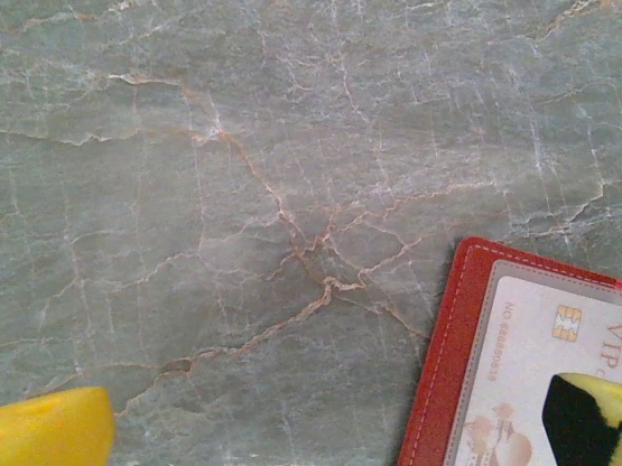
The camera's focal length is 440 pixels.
further back: pixel 107,435 or pixel 571,322 ... pixel 571,322
pixel 166,147 depth value ... 15.2 centimetres
est. distance pixel 166,147 to pixel 502,463 ... 16.2 centimetres
estimated 3D distance, pixel 107,435 to pixel 571,322 ... 15.1 centimetres
